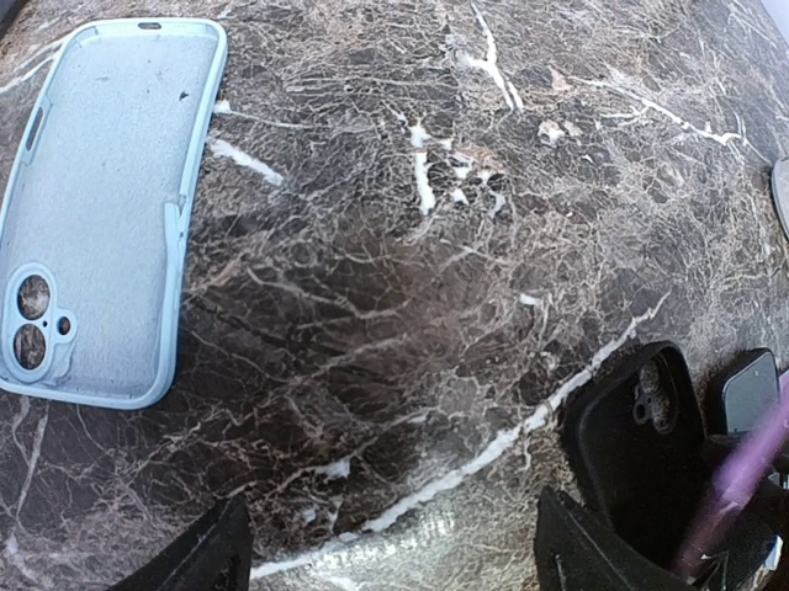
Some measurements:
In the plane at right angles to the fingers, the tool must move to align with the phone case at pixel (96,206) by 10.4 cm left and 6.6 cm up.
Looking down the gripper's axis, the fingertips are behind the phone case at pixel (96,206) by 6.3 cm.
